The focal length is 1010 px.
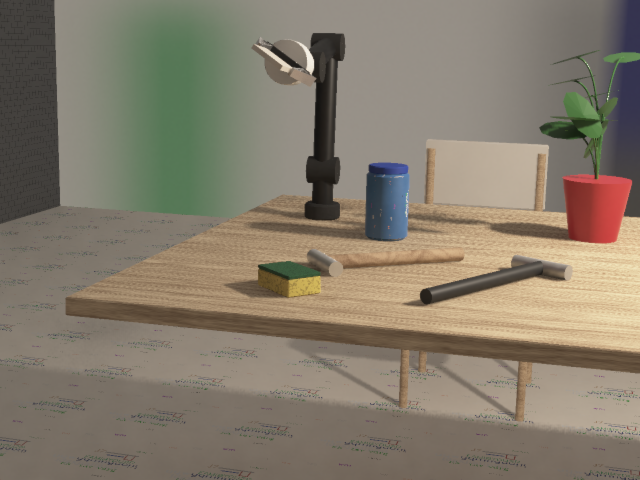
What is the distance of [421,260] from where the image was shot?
6.006 ft

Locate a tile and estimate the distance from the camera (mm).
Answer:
[272,58], 1761 mm

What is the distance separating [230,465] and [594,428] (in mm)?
1170

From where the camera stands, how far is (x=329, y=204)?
88.97 inches

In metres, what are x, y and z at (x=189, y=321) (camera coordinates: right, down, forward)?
(-0.195, 0.122, 1.508)

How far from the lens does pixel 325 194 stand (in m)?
2.26

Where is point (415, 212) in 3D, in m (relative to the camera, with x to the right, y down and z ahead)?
(0.226, -0.065, 2.388)

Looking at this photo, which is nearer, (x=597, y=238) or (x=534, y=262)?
(x=534, y=262)

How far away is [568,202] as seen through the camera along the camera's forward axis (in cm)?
208.5

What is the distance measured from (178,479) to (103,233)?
3546mm

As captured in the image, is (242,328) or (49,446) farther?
(49,446)

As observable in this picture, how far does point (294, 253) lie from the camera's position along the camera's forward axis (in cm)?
190.6

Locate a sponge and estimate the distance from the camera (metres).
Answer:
(289, 279), 1.574 metres

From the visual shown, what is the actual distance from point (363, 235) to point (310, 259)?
31.5cm

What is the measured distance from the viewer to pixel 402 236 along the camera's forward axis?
6.708 feet

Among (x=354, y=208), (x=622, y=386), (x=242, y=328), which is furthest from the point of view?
(x=622, y=386)

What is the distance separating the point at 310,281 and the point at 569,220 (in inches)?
29.10

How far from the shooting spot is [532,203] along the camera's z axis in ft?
11.41

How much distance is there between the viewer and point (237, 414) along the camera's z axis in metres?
3.23
